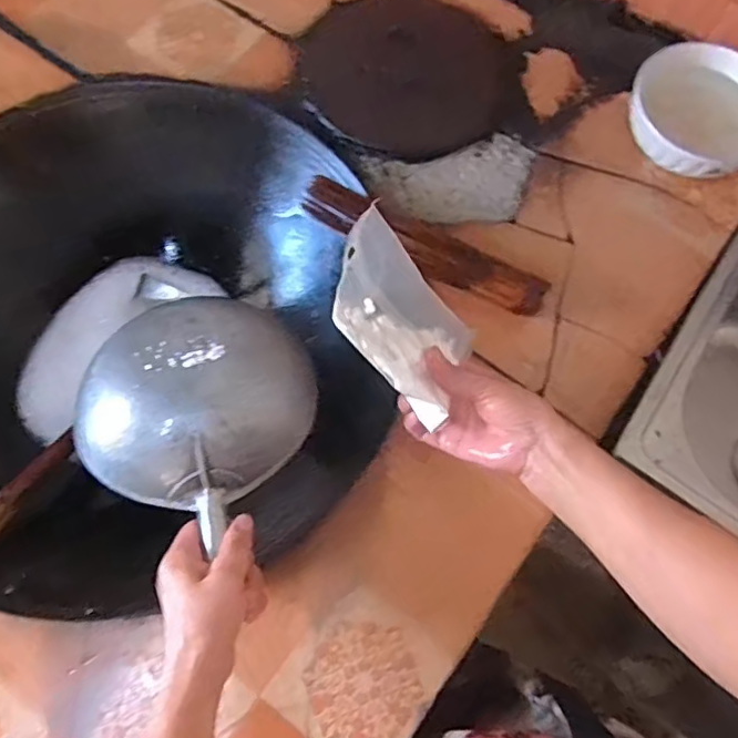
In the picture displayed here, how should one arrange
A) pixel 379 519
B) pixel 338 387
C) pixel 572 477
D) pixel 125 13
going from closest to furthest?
pixel 572 477
pixel 379 519
pixel 338 387
pixel 125 13

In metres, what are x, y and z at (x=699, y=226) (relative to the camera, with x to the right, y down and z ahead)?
(0.355, -0.153, 0.683)

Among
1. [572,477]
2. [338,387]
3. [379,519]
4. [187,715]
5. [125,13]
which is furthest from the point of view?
[125,13]

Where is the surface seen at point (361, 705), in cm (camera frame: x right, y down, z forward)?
(-0.6, 28.3, 53.7)

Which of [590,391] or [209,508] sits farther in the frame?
[590,391]

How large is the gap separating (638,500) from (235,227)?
0.528 meters

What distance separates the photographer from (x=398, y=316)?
502 mm

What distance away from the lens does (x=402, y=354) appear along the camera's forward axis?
1.640 ft

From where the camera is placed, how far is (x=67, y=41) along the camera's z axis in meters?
0.712

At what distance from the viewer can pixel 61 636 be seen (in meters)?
0.535

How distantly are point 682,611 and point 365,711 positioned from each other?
272 millimetres

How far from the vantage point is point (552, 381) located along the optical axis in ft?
2.067

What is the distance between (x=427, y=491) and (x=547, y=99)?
0.462 metres

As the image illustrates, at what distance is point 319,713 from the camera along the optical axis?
1.749 feet

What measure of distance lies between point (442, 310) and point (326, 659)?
1.037 feet

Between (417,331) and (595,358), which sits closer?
(417,331)

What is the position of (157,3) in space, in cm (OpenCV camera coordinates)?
(-25.2, -43.6, 74.0)

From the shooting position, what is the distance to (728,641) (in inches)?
15.20

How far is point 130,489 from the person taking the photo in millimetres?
510

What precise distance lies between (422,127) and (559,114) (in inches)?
6.13

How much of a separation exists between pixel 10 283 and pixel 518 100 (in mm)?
600

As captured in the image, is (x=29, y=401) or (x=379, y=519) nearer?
(x=379, y=519)

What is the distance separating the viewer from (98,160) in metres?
0.668
